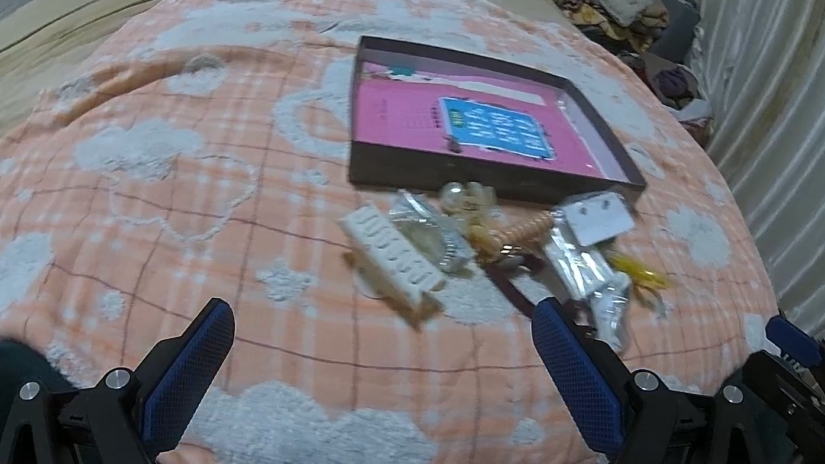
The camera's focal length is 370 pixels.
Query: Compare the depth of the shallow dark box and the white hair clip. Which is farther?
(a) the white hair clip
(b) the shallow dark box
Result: (b)
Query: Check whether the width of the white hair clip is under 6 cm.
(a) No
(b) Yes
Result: (b)
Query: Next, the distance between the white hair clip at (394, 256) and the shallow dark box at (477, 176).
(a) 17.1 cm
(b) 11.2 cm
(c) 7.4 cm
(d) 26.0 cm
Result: (b)
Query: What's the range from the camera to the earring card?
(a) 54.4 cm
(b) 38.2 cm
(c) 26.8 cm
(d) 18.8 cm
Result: (c)
